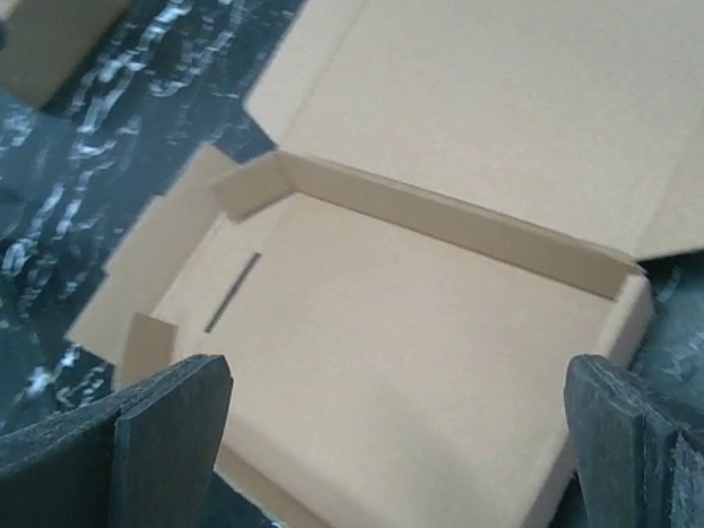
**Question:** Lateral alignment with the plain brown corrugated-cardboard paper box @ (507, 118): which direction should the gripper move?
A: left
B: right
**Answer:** B: right

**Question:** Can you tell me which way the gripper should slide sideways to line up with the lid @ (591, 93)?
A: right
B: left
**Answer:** A: right

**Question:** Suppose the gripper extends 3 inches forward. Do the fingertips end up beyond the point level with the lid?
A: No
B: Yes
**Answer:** A: No

